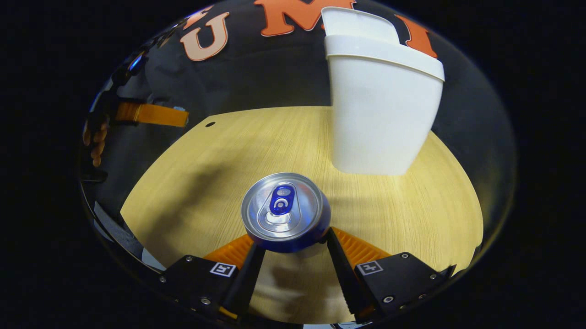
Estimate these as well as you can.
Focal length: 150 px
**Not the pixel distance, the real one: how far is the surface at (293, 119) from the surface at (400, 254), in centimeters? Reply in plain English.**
Just about 44.3 cm.

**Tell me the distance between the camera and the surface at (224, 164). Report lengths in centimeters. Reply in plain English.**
Estimated at 30.1 cm.

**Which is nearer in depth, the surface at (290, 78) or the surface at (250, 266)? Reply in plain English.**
It looks like the surface at (250, 266) is nearer.

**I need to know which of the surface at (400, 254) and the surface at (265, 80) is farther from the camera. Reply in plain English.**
The surface at (265, 80).

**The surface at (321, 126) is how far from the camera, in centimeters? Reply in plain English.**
Roughly 38.0 cm.

